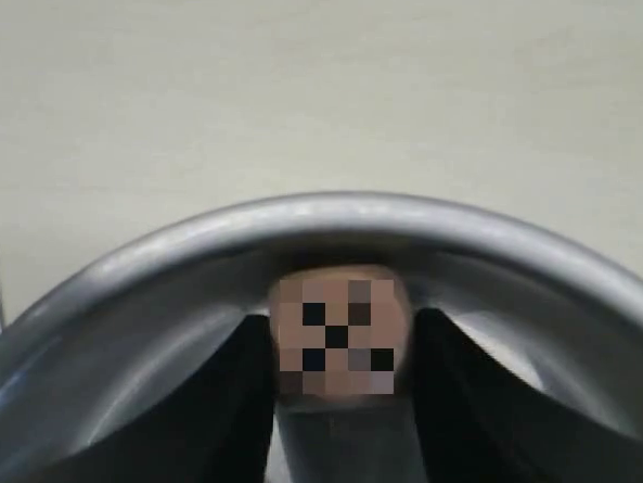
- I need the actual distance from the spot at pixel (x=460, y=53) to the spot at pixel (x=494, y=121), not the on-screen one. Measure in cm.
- 2.1 cm.
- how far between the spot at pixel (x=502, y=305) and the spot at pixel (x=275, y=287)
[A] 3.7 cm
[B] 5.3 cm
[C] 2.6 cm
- [B]
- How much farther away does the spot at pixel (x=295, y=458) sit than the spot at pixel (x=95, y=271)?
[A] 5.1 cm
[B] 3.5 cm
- [B]
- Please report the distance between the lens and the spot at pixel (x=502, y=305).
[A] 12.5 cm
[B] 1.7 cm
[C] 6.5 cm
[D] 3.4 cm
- [A]
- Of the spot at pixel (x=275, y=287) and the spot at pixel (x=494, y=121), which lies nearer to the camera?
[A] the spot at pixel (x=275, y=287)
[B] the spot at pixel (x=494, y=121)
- [A]
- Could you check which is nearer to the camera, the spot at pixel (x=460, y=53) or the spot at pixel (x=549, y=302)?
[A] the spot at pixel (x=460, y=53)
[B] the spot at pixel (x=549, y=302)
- [B]
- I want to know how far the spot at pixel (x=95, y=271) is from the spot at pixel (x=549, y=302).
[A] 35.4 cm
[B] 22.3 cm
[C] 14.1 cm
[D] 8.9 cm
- [D]
